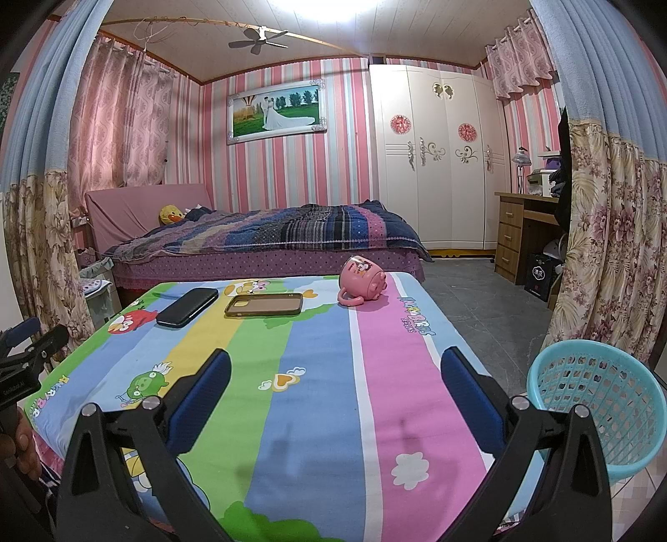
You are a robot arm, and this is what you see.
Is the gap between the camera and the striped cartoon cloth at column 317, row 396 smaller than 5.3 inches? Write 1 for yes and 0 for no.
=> 0
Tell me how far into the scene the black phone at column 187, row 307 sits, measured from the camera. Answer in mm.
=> 463 millimeters
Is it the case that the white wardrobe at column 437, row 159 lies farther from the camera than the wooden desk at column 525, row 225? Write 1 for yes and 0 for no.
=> 1
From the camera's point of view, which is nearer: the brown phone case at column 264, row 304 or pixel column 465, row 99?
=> the brown phone case at column 264, row 304
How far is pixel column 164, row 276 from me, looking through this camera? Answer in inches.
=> 52.9 inches
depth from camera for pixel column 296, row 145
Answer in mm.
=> 2938 millimeters
